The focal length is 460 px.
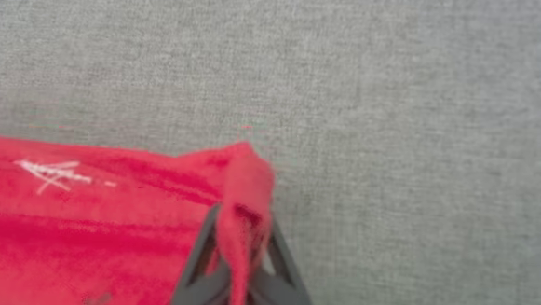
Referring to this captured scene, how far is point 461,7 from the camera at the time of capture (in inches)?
6.95

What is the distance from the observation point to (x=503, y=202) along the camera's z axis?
149 millimetres

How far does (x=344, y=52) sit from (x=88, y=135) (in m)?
0.103

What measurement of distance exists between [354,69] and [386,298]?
0.081m

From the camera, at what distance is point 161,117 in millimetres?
173

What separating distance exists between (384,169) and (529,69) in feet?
0.203

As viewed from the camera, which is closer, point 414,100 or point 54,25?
point 414,100

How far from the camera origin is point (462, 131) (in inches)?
6.25

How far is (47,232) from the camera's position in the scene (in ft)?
0.525

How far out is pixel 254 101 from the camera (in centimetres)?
17.1

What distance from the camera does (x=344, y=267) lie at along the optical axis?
0.146 meters

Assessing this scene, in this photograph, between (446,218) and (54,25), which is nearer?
(446,218)

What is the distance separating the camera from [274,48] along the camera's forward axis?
0.178 meters

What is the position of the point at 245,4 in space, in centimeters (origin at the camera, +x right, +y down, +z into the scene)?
(-1.0, -6.0, 18.8)

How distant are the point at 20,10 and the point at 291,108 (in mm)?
138

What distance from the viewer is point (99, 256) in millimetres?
153

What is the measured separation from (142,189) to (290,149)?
0.054m

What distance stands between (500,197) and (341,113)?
58 mm

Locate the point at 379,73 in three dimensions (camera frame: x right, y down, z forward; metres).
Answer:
(0.039, -0.028, 0.170)

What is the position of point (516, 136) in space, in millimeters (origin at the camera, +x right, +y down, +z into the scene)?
(81, -5, 156)
